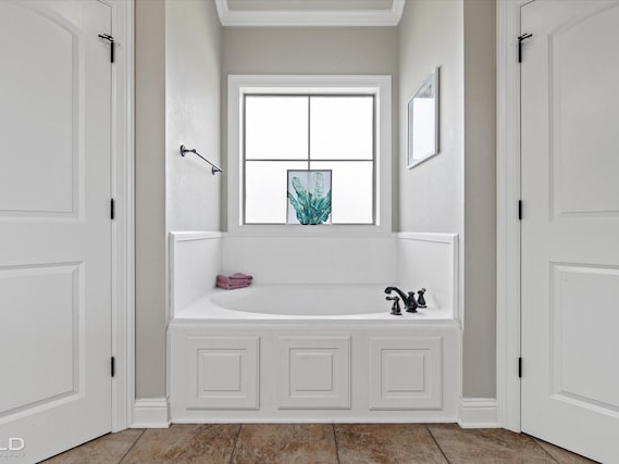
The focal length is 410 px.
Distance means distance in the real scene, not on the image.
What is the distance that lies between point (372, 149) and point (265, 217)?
3.38ft

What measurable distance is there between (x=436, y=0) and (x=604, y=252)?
163 cm

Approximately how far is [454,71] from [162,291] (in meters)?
1.82

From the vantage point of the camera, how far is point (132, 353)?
6.24 ft

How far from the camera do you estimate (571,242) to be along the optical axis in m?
1.74

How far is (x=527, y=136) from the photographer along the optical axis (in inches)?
74.4

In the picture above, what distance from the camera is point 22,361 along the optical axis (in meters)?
1.55

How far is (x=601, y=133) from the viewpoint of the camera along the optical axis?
1646 millimetres

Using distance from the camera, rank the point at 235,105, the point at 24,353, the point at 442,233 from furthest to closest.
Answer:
the point at 235,105 > the point at 442,233 > the point at 24,353

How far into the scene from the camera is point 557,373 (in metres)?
1.80

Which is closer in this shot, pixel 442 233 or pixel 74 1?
pixel 74 1

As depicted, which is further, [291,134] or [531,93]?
[291,134]

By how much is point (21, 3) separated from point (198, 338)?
5.13 feet

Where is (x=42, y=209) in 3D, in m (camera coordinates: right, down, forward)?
(-1.07, -0.09, 1.61)

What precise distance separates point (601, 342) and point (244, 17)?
299 centimetres

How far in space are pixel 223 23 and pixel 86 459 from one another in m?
2.92

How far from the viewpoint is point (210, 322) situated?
1.98m

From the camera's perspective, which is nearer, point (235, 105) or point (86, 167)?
point (86, 167)

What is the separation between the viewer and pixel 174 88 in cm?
209

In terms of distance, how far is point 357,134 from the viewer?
11.0 ft

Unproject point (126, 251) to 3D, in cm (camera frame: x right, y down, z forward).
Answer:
(-86, 9, 188)

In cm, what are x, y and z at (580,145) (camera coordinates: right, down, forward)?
(111, -36, 171)

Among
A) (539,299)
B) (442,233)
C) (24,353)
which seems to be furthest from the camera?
(442,233)
